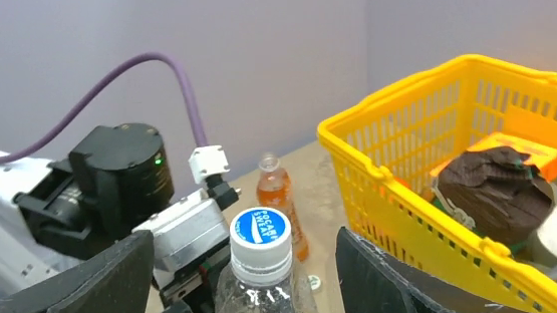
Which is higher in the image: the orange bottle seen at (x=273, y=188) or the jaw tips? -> In the image, the orange bottle seen at (x=273, y=188) appears higher than the jaw tips.
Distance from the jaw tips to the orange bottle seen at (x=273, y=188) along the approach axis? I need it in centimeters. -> I'd say 29.9 cm.
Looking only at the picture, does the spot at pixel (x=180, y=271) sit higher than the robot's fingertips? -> No.
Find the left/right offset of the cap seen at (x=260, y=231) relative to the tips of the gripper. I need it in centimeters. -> Looks like 0.8 cm to the right.
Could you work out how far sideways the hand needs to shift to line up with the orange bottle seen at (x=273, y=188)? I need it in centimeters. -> Close to 4.1 cm to the right.
